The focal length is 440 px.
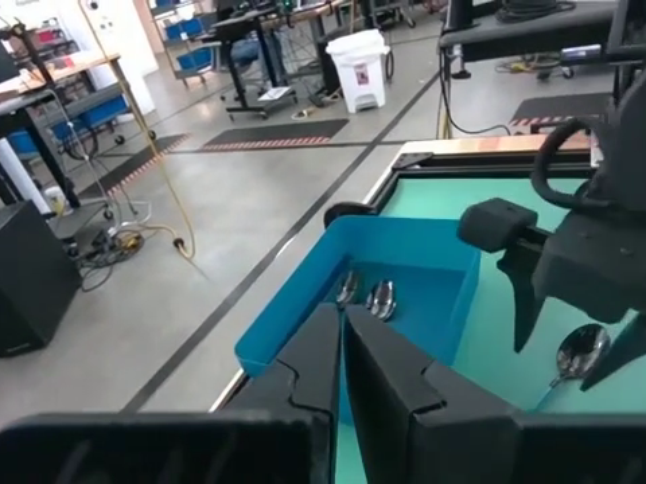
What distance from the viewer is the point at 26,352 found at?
2089 millimetres

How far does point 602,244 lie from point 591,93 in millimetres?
3357

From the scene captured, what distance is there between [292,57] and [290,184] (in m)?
2.646

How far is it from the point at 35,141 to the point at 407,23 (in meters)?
4.991

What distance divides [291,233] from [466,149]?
1.758 metres

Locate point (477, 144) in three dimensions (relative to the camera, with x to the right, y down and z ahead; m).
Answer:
(0.274, -0.174, 0.794)

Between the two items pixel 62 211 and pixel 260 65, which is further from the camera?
pixel 260 65

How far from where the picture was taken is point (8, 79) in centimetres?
272.5

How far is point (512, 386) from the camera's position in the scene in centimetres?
38.6

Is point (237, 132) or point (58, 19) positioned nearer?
point (237, 132)

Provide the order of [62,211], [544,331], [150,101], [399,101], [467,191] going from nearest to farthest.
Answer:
[544,331]
[467,191]
[62,211]
[399,101]
[150,101]

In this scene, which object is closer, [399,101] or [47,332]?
[47,332]

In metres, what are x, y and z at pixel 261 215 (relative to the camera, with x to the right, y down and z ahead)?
(-0.391, -0.166, 2.751)

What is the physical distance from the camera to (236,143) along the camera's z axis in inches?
160.26

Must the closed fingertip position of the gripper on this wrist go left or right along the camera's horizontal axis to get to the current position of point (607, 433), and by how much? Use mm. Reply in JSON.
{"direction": "right", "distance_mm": 18}

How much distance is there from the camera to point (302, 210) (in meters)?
2.672

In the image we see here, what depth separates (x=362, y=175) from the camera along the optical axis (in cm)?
288.5

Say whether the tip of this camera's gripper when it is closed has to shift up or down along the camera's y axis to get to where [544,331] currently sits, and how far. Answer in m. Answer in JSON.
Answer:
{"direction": "down", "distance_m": 0.066}

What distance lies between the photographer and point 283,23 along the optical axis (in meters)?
4.449

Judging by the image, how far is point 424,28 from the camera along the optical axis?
575.9 centimetres

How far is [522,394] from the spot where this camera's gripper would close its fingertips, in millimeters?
334

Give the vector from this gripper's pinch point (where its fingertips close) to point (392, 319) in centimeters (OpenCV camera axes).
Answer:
(7.2, 6.6, 38.0)

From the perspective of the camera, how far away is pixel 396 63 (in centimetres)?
506.4

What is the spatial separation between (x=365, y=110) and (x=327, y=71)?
0.825m

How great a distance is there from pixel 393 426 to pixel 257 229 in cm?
257.5

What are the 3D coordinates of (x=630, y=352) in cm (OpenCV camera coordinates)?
(19.5, 7.1, 28.4)

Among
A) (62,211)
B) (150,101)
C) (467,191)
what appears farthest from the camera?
(150,101)
